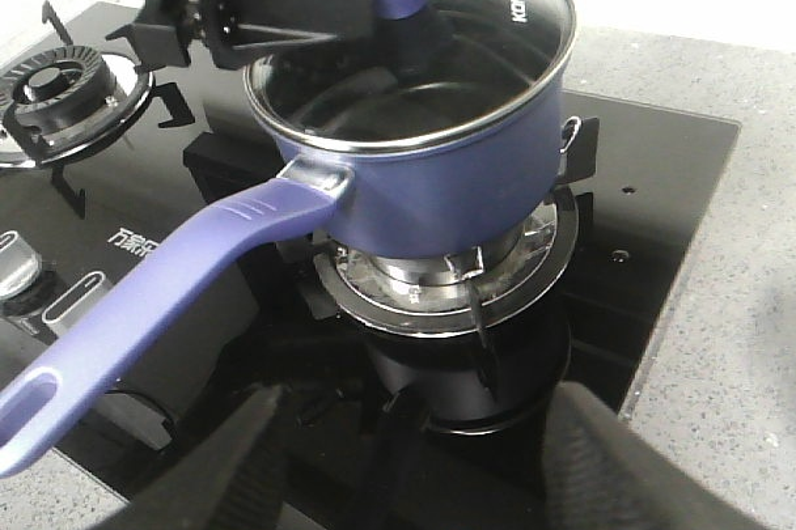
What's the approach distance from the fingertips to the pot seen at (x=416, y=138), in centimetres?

17.9 cm

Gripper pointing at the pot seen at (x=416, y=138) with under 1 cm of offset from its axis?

no

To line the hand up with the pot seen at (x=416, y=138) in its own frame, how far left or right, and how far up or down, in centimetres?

0.1 cm left, then 2.2 cm up

